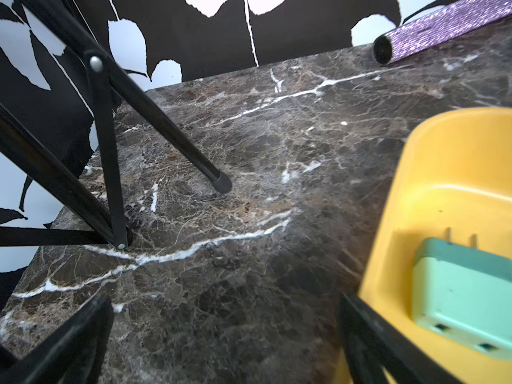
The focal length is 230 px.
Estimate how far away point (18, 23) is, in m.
0.34
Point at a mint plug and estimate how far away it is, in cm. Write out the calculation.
Pixel: (466, 294)
Edges: (459, 344), (488, 252)
Apparent size = sqrt((488 - 459)**2 + (344 - 252)**2) = 96 px
Physical size ~ 5.5 cm
Distance = focal length * physical size / apparent size = 230 * 5.5 / 96 = 13.2 cm
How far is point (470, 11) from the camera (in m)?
0.28
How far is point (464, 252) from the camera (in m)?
0.15
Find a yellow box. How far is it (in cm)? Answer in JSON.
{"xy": [466, 152], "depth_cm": 17.5}
